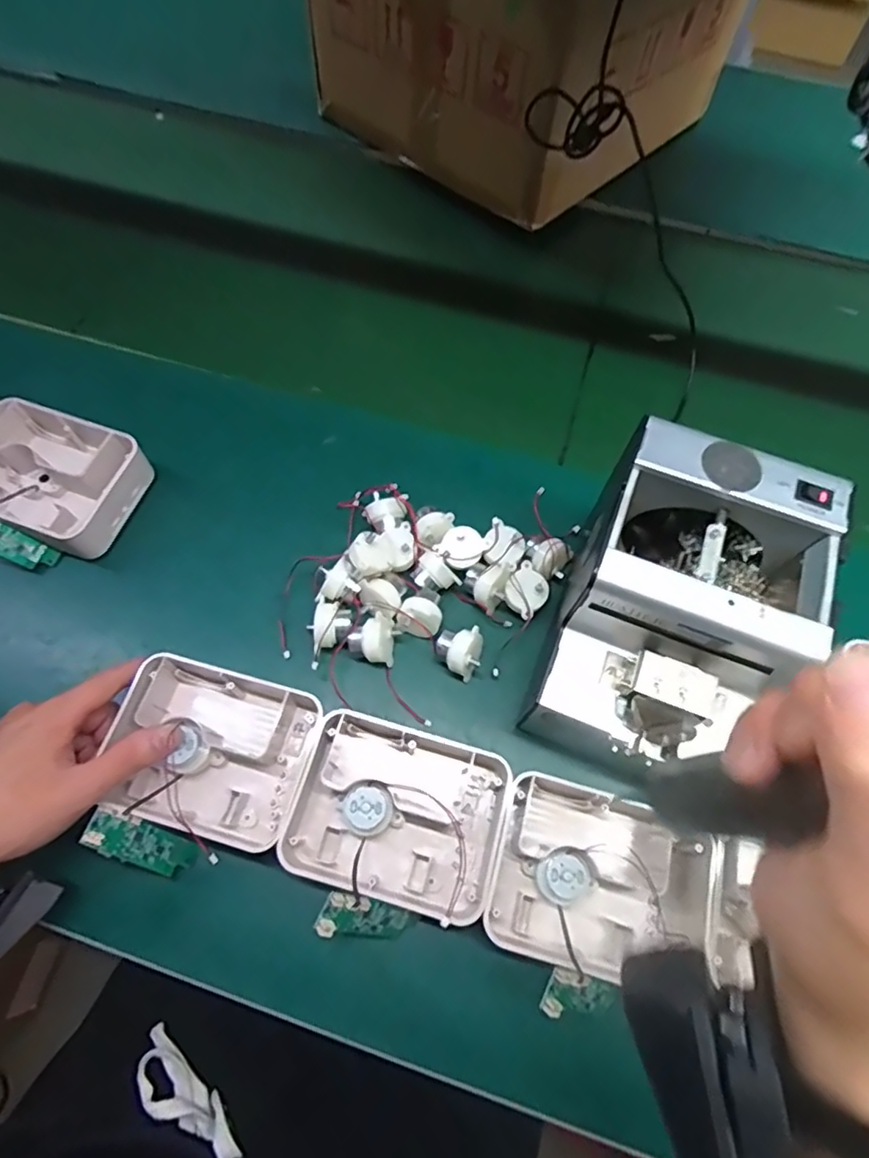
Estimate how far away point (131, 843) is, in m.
0.351
